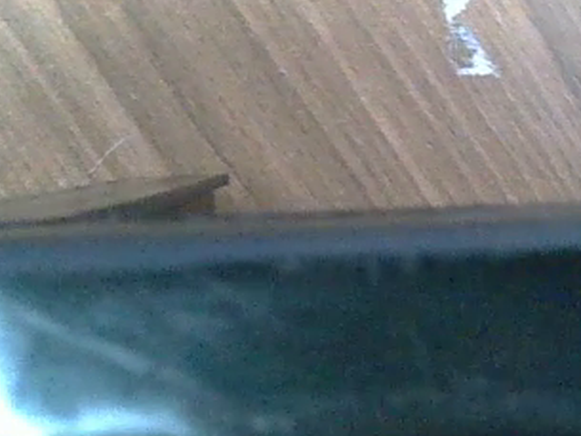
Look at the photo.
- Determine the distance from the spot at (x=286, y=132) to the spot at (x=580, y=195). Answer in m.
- approx. 0.044 meters
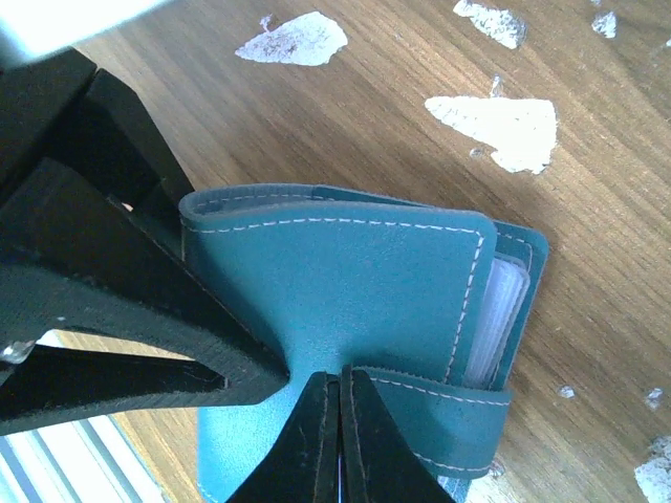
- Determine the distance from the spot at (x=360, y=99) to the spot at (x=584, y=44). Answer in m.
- approx. 0.056 meters
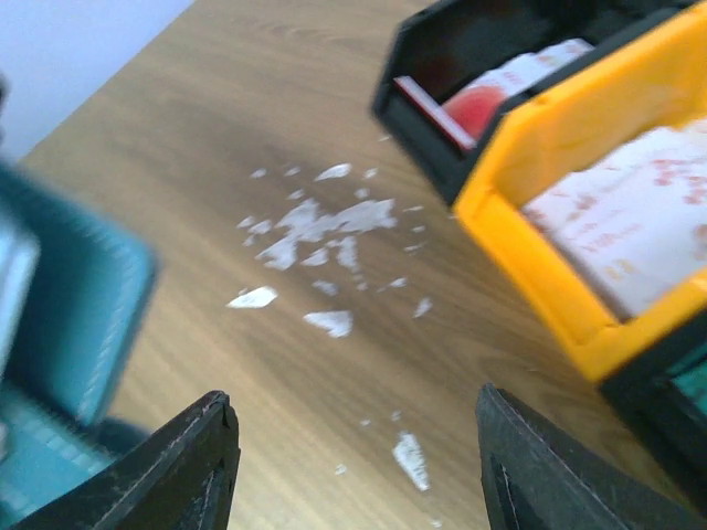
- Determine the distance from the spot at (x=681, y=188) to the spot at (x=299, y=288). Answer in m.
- approx. 0.236 meters
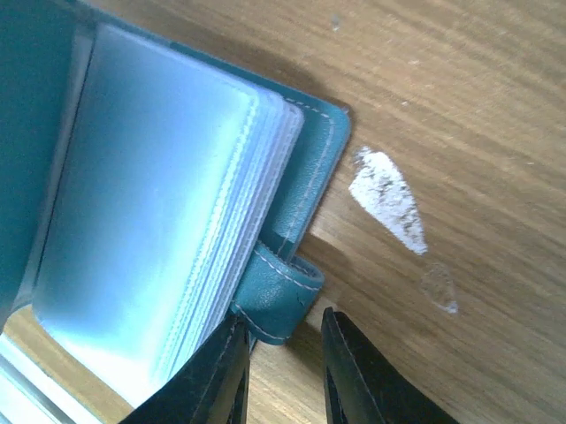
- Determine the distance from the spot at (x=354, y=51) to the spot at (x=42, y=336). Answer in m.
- approx. 0.163 meters
